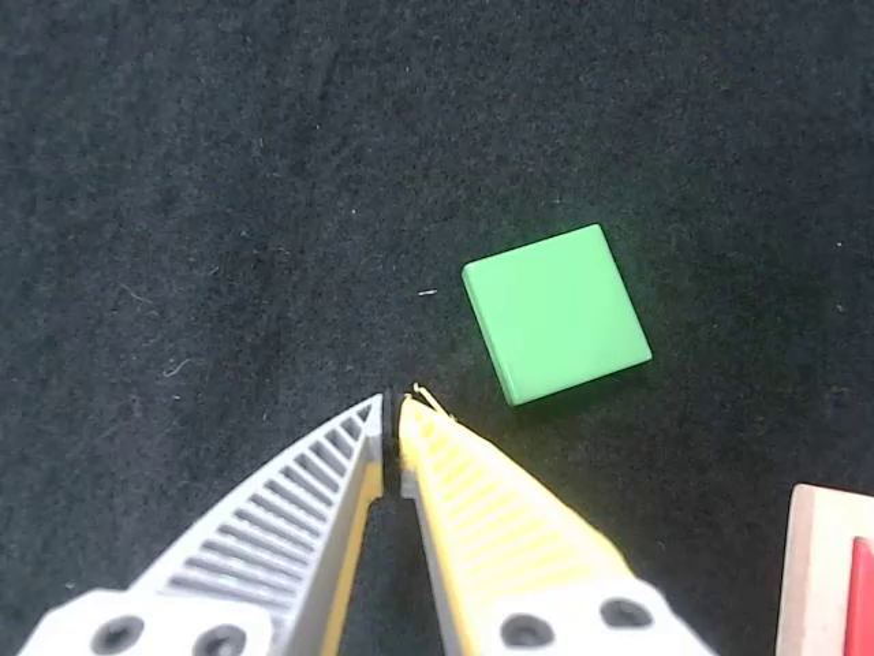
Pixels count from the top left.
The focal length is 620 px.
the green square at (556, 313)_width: 0.035 metres
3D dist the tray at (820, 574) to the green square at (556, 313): 0.084 metres
